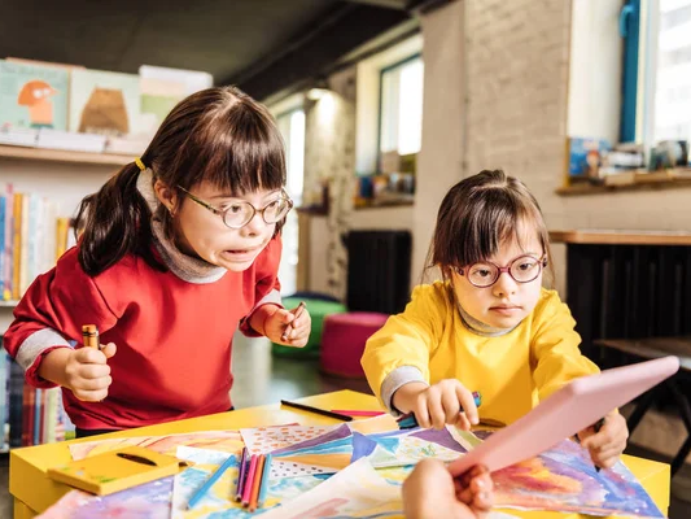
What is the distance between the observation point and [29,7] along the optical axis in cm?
636

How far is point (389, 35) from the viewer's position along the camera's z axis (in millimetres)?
5306

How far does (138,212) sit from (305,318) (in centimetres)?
32

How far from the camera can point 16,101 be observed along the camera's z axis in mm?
2491

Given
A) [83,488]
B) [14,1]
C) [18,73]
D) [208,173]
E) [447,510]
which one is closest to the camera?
[447,510]

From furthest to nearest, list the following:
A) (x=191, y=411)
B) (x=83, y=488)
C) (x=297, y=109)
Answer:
(x=297, y=109) > (x=191, y=411) > (x=83, y=488)

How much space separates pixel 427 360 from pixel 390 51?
4.98 metres

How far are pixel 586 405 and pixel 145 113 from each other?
242 centimetres

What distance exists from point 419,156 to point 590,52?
1.62 metres

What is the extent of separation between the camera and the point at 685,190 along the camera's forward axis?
106 inches

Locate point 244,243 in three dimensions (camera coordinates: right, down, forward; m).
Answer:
(-0.14, -0.02, 0.93)

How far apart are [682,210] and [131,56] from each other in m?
6.86

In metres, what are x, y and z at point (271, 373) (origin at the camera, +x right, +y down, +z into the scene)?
(-0.46, 0.71, 4.18)

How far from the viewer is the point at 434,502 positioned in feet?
1.86

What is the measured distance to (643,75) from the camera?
334 cm

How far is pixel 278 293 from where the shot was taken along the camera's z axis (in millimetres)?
1317

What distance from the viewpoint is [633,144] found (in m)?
3.09

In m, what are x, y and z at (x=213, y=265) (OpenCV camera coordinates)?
(-0.21, 0.01, 1.09)

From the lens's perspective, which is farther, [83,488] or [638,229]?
[638,229]

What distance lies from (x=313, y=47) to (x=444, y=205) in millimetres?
5868

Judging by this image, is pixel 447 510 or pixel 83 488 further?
pixel 83 488

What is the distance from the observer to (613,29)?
3.40 metres

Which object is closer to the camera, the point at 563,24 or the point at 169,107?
the point at 169,107
